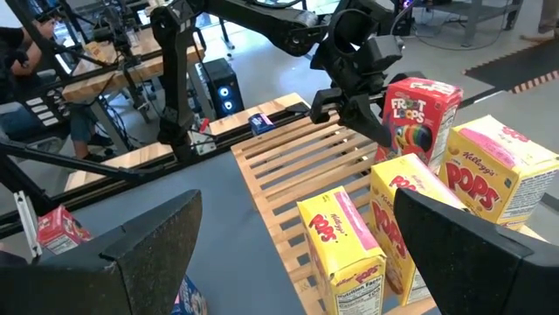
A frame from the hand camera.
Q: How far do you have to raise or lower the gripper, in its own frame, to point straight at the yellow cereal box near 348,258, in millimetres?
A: 74 mm down
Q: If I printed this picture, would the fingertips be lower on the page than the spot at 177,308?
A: no
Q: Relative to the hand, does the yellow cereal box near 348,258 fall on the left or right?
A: right
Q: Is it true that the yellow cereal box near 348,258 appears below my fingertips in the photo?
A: yes
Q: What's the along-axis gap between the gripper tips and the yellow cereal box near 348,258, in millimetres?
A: 57 mm
